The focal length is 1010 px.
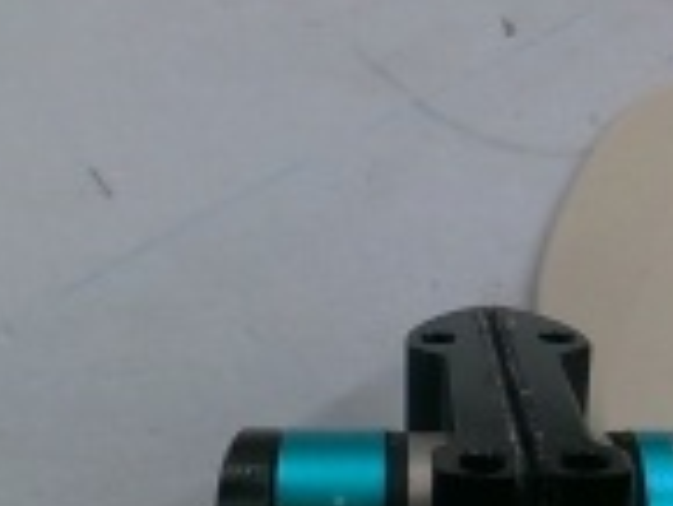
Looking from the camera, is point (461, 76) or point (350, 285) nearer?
point (350, 285)

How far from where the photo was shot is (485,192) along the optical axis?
13.6 centimetres

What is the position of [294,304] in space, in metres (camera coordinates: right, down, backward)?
(-0.005, 0.006, -0.124)

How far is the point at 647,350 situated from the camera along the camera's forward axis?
4.84 inches

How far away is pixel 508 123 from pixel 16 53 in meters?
0.070

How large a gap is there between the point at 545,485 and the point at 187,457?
0.051 meters

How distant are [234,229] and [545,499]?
0.068 meters

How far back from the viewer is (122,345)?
4.71 inches

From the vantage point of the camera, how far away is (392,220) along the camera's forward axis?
0.133m

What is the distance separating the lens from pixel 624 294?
0.419 ft

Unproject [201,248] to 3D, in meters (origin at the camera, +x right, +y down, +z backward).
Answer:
(-0.017, 0.000, -0.128)

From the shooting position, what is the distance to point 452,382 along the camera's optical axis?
8.5 cm

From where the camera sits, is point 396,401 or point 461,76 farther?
point 461,76

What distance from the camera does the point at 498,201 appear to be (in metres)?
0.136

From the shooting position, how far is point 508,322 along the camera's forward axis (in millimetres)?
96

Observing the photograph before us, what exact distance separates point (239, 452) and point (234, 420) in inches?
1.31

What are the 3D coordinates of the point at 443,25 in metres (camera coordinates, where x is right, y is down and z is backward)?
(0.016, -0.034, -0.155)

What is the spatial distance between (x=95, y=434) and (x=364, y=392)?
0.031 m

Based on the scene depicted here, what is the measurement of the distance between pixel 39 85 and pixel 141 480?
0.061 metres

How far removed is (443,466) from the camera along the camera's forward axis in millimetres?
74

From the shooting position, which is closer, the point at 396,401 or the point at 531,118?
the point at 396,401
